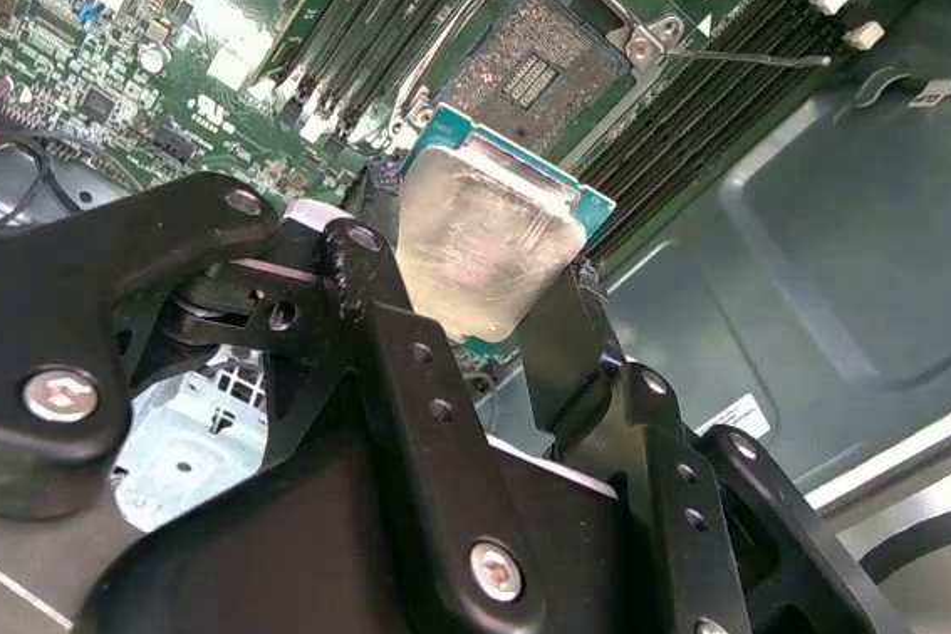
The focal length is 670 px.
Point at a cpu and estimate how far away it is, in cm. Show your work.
Pixel: (483, 249)
Endpoints: (399, 190), (551, 280)
Size in the image = √((551 − 399)² + (280 − 190)²) = 177 px
Actual size ≈ 4.0 cm
Distance = focal length × actual size / size in the image = 670 × 4.0 / 177 = 15.1 cm
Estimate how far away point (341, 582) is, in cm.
6.1
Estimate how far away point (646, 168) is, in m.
0.277
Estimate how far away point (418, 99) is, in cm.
25.9
